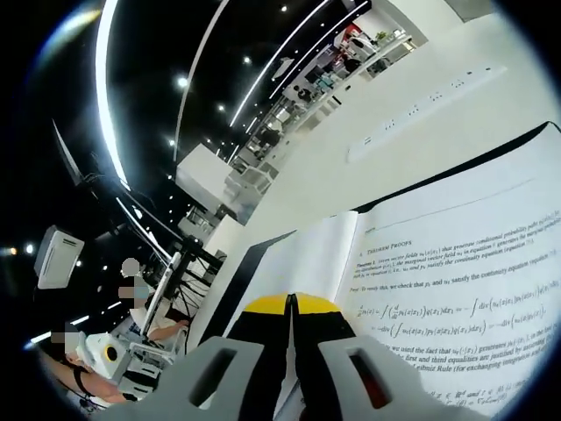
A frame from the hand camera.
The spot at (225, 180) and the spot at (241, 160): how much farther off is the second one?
~76cm
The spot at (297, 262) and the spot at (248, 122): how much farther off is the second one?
~453cm
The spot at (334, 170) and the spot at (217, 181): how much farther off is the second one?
~391cm
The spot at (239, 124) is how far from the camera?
~466cm
